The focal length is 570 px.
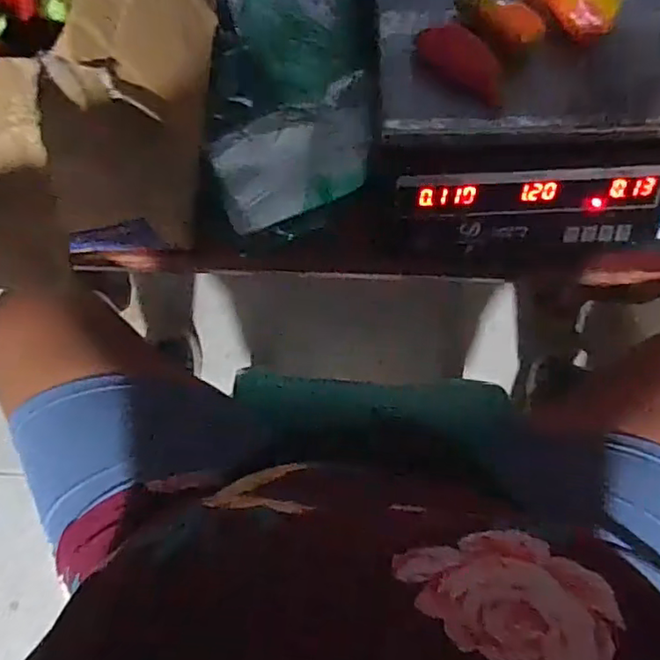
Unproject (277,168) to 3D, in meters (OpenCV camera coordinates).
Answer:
(-0.052, -0.161, 0.564)

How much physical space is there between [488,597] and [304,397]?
334mm

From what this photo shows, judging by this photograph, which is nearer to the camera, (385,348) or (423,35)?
(423,35)

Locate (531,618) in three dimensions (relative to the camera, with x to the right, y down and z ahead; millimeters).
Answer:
(73, 105, 214)

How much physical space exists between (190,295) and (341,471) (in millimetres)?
672

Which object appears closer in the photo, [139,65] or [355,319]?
[139,65]

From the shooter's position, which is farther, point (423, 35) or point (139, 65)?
point (423, 35)

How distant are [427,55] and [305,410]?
323 mm

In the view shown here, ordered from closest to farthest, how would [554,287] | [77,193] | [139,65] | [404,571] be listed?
[404,571] → [139,65] → [77,193] → [554,287]

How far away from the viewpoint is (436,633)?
208mm

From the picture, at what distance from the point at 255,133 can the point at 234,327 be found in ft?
1.592

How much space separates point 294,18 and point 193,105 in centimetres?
19.7

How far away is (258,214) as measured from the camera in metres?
0.578

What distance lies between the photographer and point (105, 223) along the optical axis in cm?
44.0

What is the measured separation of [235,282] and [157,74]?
64.9cm

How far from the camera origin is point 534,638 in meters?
0.208

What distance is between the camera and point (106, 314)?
55.7cm

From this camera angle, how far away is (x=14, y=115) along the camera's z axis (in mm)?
275

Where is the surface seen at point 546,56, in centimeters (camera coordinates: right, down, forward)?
(19.2, -24.2, 50.4)

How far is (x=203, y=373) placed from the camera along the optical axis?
985mm

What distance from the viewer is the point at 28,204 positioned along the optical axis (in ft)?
1.124

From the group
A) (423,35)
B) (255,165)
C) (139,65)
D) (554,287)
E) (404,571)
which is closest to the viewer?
(404,571)

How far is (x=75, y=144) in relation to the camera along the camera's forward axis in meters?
0.372
